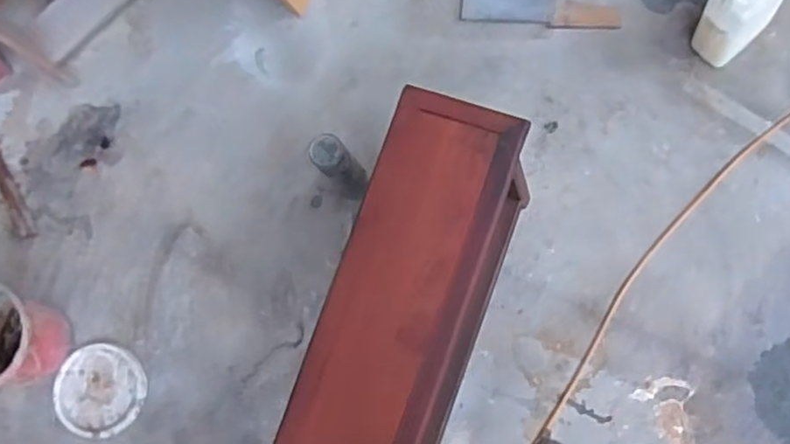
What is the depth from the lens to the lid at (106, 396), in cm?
140.8
